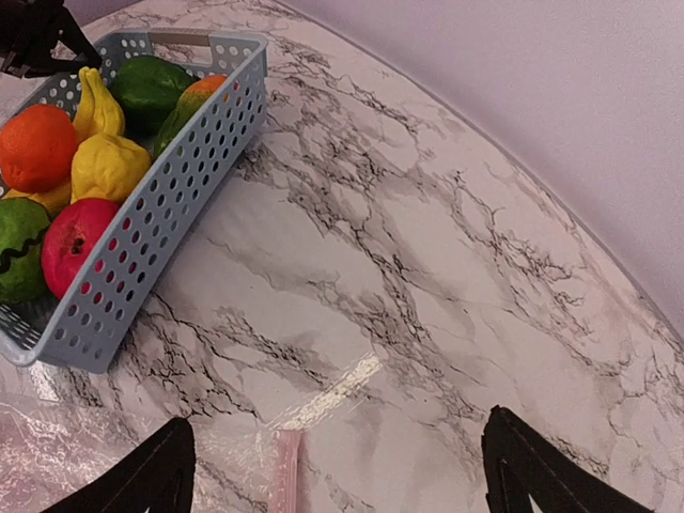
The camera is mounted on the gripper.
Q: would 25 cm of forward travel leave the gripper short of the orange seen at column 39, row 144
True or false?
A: false
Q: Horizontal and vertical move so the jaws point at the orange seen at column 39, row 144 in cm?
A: left: 22.2; up: 7.0
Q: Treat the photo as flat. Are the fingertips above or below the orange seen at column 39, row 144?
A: below
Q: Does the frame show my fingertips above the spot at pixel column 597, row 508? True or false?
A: true
